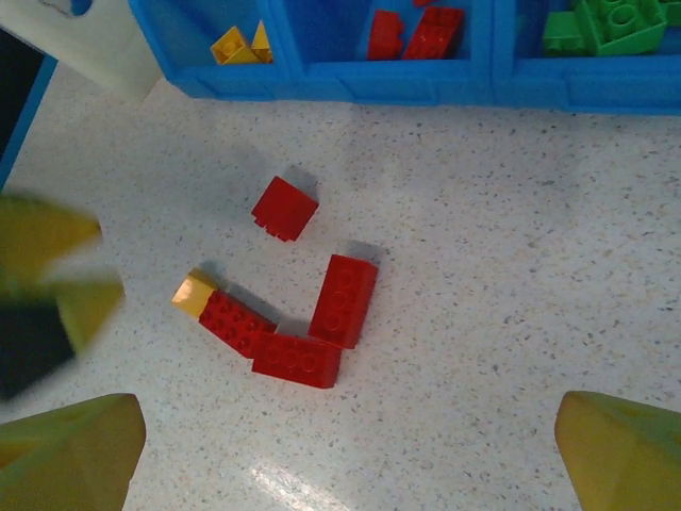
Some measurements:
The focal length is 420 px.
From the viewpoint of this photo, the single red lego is 33.1 centimetres away.
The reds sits 30.7 centimetres from the camera.
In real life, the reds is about 6.8 centimetres long.
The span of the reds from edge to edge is 3.1 centimetres.
